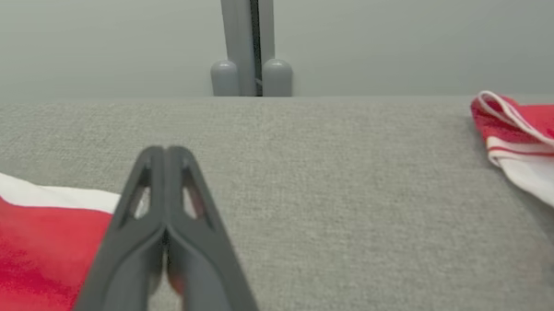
Depth difference? the spot at pixel 482,40 vs. the spot at pixel 82,182.
The spot at pixel 482,40 sits 32.3 centimetres further back.
How much distance separates the camera from the spot at pixel 29,53?
The camera is 62.0 centimetres from the spot at pixel 29,53.
Is the spot at pixel 49,263 nearer to the point the photo was taken from than the spot at pixel 425,7?
Yes
Measure the straight-line distance from the spot at pixel 49,263 to the spot at pixel 29,53.
Approximately 58.1 centimetres.
Is the spot at pixel 494,172 nearer to the camera than the spot at pixel 338,82, or the other way round?
That would be the spot at pixel 494,172.
